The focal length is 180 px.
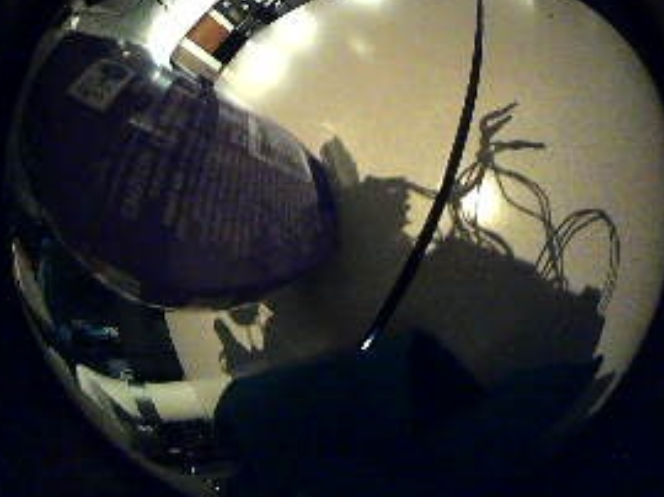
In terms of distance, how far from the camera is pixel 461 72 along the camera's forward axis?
56 millimetres

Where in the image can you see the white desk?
(539, 94)

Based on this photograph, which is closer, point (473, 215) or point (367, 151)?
point (473, 215)

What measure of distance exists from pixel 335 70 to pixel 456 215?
15.0cm

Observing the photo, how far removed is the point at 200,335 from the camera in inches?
7.52

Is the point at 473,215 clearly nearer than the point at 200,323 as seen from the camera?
Yes

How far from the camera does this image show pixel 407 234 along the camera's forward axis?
0.077 m

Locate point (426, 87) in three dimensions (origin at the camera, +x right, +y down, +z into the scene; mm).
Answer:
(55, -87, 69)

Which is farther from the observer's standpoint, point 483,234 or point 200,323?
point 200,323

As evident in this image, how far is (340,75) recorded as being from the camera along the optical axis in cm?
10.3

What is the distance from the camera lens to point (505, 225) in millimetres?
58

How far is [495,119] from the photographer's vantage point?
5.4 cm

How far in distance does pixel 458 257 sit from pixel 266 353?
5.06 inches

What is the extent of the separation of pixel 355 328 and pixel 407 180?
74mm

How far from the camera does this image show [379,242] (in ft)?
0.274

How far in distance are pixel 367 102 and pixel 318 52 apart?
126 mm

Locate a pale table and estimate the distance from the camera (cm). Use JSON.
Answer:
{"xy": [392, 107], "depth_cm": 8.1}

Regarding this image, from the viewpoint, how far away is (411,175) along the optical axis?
0.076 metres

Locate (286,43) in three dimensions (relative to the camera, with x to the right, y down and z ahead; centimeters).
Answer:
(-8.7, -33.4, 17.8)
